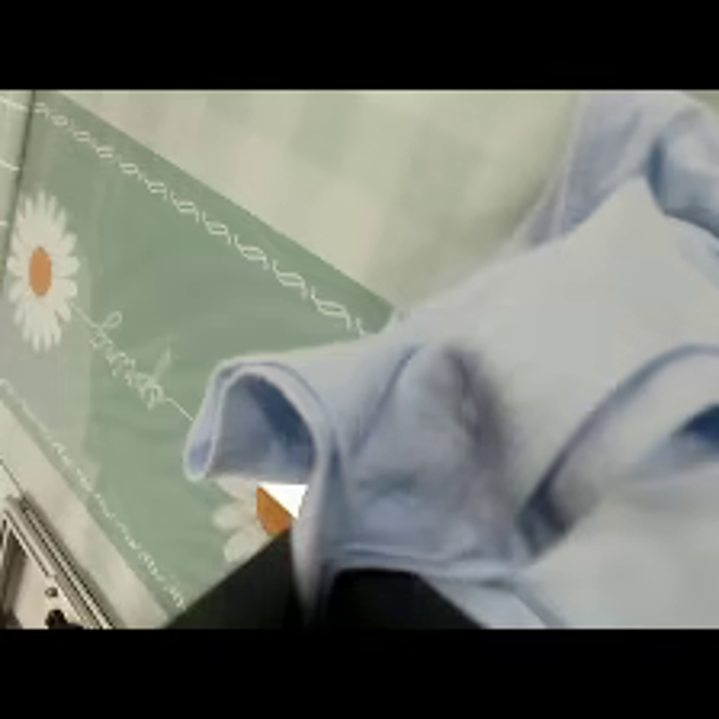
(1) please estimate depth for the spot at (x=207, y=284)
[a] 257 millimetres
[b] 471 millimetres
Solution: b
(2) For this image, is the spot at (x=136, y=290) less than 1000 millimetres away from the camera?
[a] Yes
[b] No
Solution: a
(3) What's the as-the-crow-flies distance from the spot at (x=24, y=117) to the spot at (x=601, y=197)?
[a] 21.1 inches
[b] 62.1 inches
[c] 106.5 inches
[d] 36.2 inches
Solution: a
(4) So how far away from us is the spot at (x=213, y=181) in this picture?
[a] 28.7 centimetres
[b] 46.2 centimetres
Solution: b
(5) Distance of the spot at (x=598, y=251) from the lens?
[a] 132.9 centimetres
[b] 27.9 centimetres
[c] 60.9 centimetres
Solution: b
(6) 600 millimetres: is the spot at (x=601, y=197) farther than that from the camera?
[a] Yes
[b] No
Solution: b
